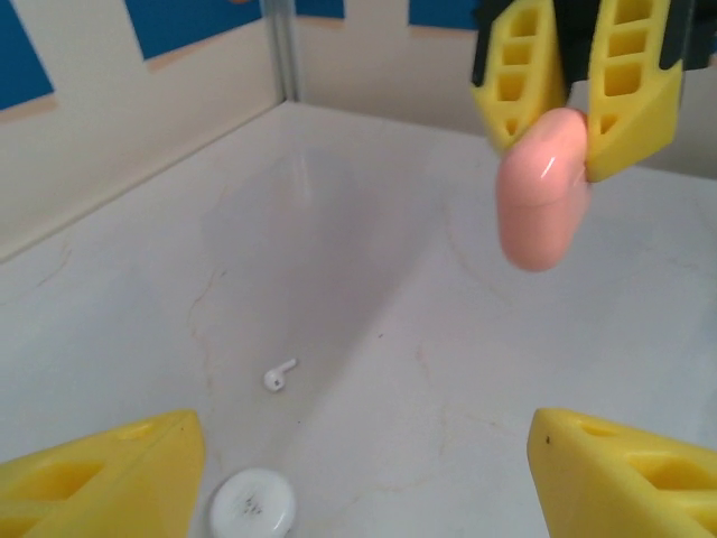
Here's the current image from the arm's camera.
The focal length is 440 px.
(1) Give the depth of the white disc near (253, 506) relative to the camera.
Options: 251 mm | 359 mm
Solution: 251 mm
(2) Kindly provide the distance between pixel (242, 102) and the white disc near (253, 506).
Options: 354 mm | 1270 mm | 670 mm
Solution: 670 mm
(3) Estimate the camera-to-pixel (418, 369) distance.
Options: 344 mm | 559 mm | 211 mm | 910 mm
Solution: 344 mm
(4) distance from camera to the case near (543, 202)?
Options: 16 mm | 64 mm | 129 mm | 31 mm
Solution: 129 mm
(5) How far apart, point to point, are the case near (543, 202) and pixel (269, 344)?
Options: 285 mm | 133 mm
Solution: 285 mm
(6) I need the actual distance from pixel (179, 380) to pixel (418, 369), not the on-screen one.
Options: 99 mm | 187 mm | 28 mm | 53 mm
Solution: 187 mm
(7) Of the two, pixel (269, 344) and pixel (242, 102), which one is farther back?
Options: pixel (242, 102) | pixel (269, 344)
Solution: pixel (242, 102)
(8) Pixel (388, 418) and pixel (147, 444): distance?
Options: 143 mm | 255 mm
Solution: 255 mm
